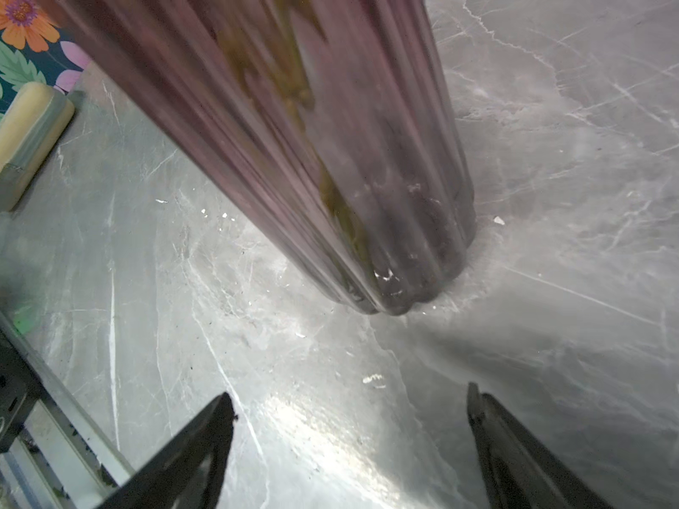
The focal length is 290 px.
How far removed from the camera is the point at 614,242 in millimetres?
140

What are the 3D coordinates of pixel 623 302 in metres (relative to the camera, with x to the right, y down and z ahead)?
(0.136, 0.021, 0.132)

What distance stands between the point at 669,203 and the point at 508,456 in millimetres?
155

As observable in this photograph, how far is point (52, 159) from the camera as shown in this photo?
1.363 feet

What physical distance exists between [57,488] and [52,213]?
0.951 ft

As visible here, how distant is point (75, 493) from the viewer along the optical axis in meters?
0.22

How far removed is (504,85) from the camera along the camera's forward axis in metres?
0.19

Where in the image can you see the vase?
(322, 154)

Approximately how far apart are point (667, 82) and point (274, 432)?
11.71 inches

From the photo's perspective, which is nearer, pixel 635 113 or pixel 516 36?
pixel 635 113

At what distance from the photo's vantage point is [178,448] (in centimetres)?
7.1

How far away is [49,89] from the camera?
0.41m

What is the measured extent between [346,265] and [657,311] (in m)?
0.14

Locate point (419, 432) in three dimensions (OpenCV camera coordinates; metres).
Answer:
(0.042, 0.087, 0.150)

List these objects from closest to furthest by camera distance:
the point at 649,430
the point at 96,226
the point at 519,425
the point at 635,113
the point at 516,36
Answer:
the point at 519,425
the point at 649,430
the point at 635,113
the point at 516,36
the point at 96,226

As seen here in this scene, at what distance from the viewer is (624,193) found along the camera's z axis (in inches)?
5.68

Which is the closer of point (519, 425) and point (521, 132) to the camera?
point (519, 425)

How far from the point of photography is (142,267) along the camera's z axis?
10.76 inches
